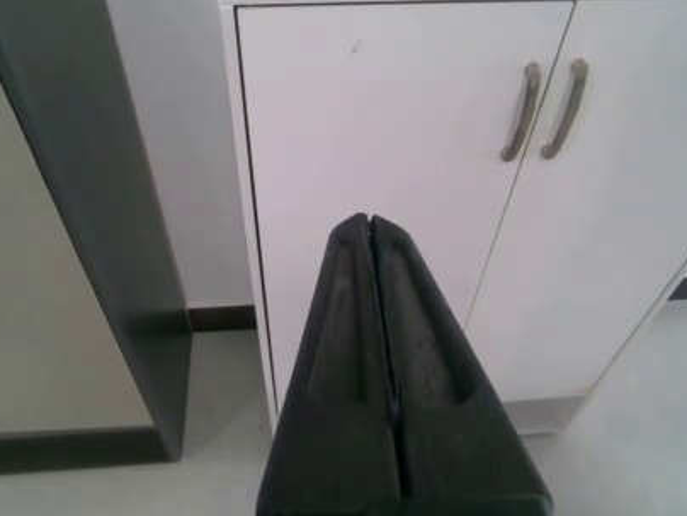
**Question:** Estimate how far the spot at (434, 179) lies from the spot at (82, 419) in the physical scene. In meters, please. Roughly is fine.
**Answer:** ~0.68 m.

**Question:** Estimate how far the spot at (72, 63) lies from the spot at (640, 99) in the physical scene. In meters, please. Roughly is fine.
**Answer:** ~0.58 m.

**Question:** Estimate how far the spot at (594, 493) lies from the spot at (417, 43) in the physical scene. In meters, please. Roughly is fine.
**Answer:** ~0.95 m.

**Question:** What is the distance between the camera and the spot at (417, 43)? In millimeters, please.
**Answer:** ~471 mm.

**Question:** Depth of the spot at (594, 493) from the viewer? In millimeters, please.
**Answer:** ~1066 mm.

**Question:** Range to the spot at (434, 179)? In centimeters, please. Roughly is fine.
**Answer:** ~59 cm.

